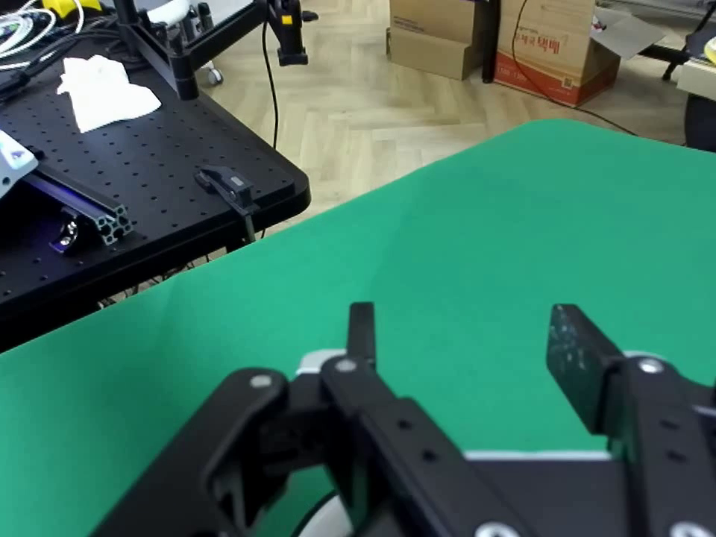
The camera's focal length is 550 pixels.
How far into the scene is the spot at pixel [632, 265], counting from the camera?
[A] 444 mm [B] 261 mm
[A] 444 mm
How far away from the viewer does the spot at pixel [629, 256] sit?
[A] 2089 mm [B] 972 mm [C] 4493 mm [D] 452 mm
[D] 452 mm
Can you tell if the spot at pixel [67, 262] is more than 800 mm away from the camera?
[A] Yes [B] No
[B] No
what is the distance from camera to the spot at pixel [90, 83] minus the distance to the spot at pixel [628, 141]
[A] 261 mm [B] 481 mm [C] 142 mm
[C] 142 mm
need distance the spot at pixel [632, 265] to the spot at pixel [628, 141]
[A] 1237 mm [B] 379 mm [C] 685 mm [D] 210 mm
[D] 210 mm
